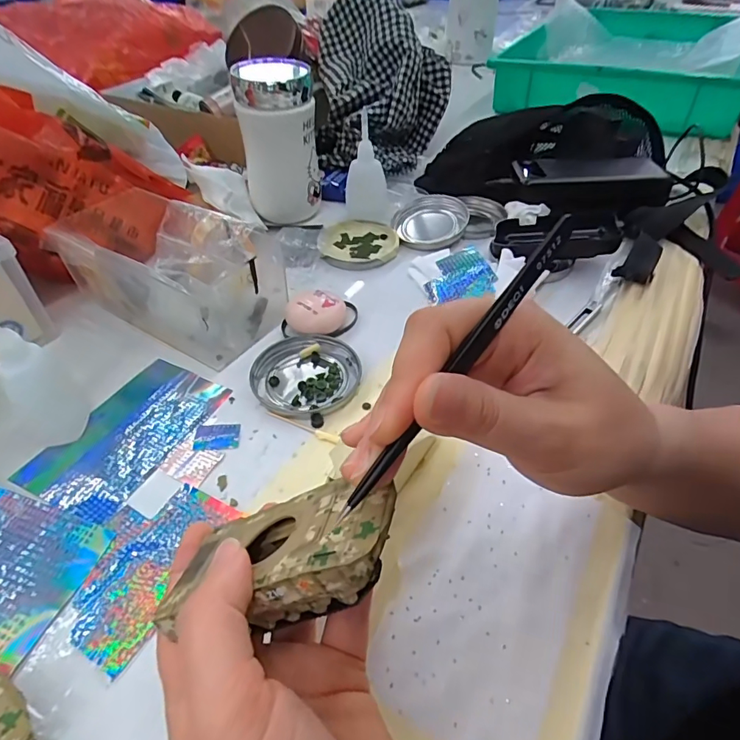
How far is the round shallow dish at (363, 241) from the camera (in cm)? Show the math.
Opposite edges: (317, 244), (399, 244)
True span ≈ 8.3 cm
Span in pixels = 399 - 317 = 82 px
Focal length ≈ 480 px
Distance from the camera = focal length · true span / span in pixels = 480 · 8.3 / 82 = 48.6 cm
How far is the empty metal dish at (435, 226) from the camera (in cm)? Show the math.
Opposite edges: (392, 221), (468, 221)
True span ≈ 8.0 cm
Span in pixels = 468 - 392 = 76 px
Distance from the camera = focal length · true span / span in pixels = 480 · 8.0 / 76 = 50.5 cm
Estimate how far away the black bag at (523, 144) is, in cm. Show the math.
Opposite edges: (413, 183), (668, 177)
True span ≈ 29.2 cm
Span in pixels = √((668 - 413)² + (183 - 177)²) = 255 px
Distance from the camera = focal length · true span / span in pixels = 480 · 29.2 / 255 = 55.0 cm
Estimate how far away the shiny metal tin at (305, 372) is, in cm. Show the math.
Opposite edges: (249, 377), (361, 377)
True span ≈ 8.3 cm
Span in pixels = 361 - 249 = 112 px
Distance from the camera = focal length · true span / span in pixels = 480 · 8.3 / 112 = 35.6 cm
